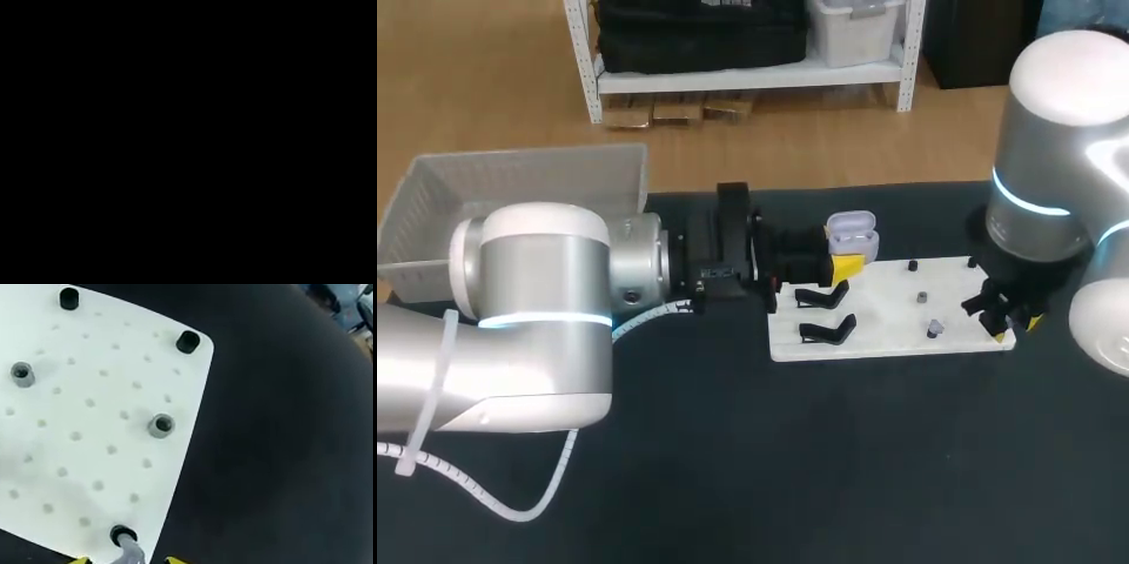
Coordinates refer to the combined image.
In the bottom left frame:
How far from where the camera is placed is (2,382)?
115mm

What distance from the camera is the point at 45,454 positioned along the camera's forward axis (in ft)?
0.378

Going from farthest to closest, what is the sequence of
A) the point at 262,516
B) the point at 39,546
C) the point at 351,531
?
1. the point at 351,531
2. the point at 262,516
3. the point at 39,546

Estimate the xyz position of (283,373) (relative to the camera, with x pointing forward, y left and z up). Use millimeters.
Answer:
(208, -85, 46)

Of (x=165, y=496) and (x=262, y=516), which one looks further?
(x=262, y=516)

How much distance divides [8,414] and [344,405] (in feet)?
0.975

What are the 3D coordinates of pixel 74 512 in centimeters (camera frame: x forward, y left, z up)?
(11.4, 5.5, -4.4)

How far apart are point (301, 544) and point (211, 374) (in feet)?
0.482

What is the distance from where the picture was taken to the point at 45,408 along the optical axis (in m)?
0.121

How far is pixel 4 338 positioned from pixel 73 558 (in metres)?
0.137

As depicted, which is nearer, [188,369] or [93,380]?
[93,380]

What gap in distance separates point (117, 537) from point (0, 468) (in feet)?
0.232

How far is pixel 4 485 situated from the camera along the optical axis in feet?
0.336

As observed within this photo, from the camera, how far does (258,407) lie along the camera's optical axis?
185mm

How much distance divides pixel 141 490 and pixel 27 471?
6.1cm

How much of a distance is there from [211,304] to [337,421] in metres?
0.162

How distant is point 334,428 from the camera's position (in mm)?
224

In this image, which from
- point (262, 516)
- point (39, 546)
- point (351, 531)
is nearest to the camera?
point (39, 546)

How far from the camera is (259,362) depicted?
199 millimetres

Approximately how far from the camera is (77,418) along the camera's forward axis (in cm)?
12.7

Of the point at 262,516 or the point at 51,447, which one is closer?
the point at 51,447

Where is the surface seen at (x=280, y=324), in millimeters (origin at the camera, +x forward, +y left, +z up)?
(228, -95, 100)

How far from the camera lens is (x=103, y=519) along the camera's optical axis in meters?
0.118
